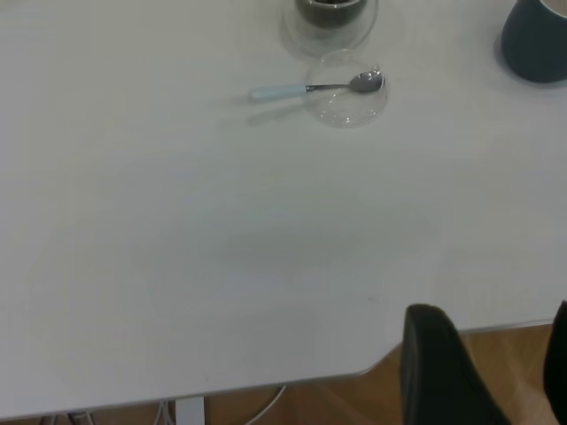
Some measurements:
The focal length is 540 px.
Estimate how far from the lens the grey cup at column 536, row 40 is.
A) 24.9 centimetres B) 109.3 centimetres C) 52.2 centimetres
C)
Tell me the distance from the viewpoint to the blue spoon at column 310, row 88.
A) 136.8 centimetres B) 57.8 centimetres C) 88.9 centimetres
B)
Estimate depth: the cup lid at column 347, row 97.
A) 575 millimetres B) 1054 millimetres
A)
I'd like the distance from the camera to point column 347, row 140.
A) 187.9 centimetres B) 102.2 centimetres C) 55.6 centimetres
C)
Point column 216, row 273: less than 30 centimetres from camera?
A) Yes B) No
B)
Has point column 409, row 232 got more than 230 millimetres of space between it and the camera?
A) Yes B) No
A)
